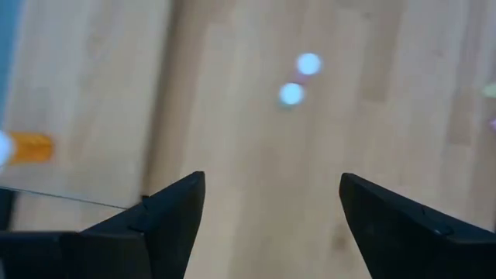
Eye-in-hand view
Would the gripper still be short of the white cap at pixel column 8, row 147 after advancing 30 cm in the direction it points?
no
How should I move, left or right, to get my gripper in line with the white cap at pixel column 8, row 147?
left
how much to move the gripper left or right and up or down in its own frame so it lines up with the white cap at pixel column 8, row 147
left by 27.6 cm, down by 4.3 cm
